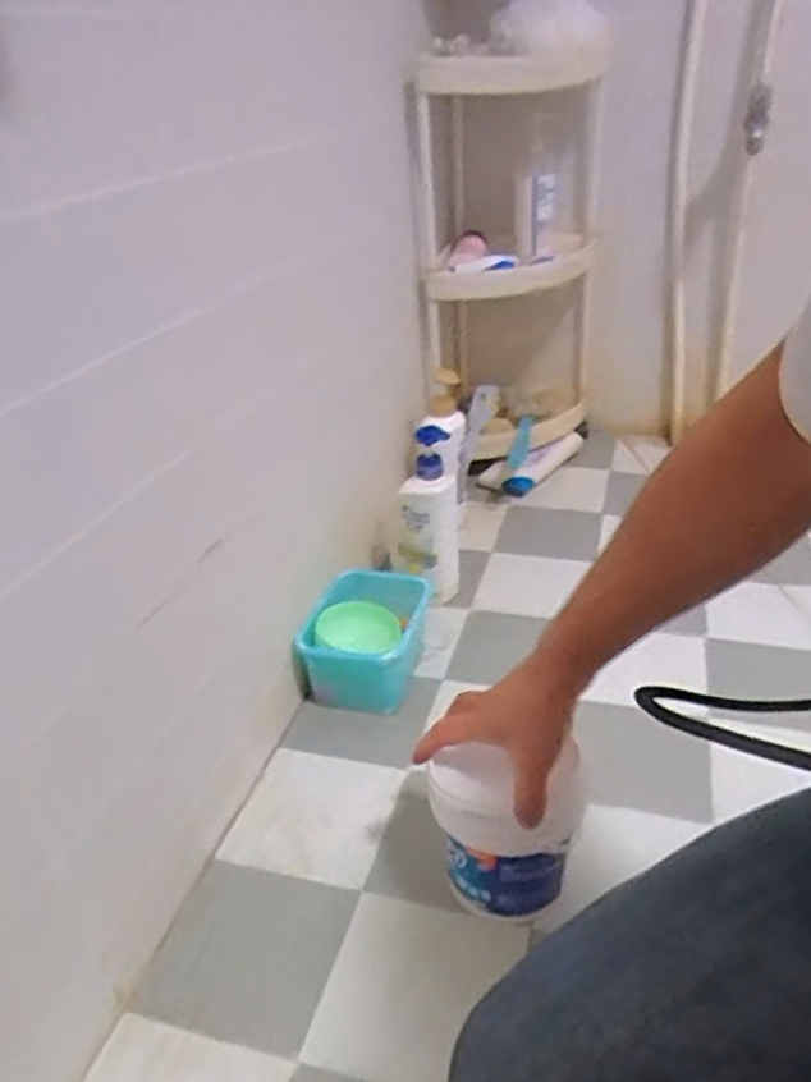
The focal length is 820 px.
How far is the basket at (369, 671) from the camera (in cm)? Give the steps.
Edge pixels: (361, 569), (361, 712)
True size ≈ 17.4 cm
Size in the image = 712 - 569 = 143 px
Depth = focal length * true size / size in the image = 820 * 17.4 / 143 = 99.8 cm
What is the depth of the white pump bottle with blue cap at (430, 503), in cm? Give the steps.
Edge pixels: (451, 402), (442, 604)
True size ≈ 26.7 cm
Size in the image = sqrt((451 - 442)^2 + (604 - 402)^2) = 202 px
Depth = focal length * true size / size in the image = 820 * 26.7 / 202 = 108.4 cm
